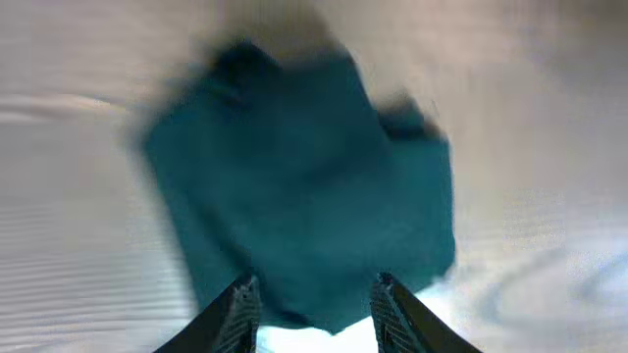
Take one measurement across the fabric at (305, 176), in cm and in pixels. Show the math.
Actual size ≈ 23.2 cm
Opposite edges: (262, 52), (356, 319)
Apparent size = √((356 - 262)² + (319 - 52)²) = 283 px
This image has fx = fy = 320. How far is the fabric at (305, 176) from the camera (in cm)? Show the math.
Distance = focal length · actual size / apparent size = 320 · 23.2 / 283 = 26.2 cm
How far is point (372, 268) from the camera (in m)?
0.258
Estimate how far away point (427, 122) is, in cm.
26.6
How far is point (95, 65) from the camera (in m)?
0.240
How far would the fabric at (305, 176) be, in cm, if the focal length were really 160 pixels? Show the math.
Distance = focal length · actual size / apparent size = 160 · 23.2 / 283 = 13.1 cm
